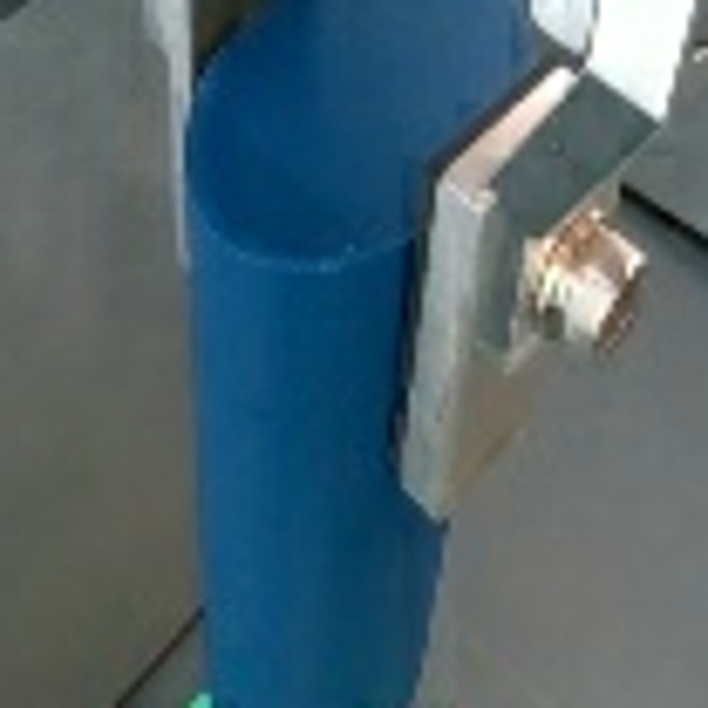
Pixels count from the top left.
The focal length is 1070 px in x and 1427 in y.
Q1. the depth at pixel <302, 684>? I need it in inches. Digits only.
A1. 6.3

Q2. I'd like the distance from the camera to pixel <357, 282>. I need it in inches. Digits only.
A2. 4.7

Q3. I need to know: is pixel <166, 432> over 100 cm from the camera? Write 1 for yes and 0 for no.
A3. 0

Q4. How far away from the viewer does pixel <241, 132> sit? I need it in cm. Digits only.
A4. 13.3

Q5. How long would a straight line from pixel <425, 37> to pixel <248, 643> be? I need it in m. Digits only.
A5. 0.069

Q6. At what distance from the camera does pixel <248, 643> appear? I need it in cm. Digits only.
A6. 15.8

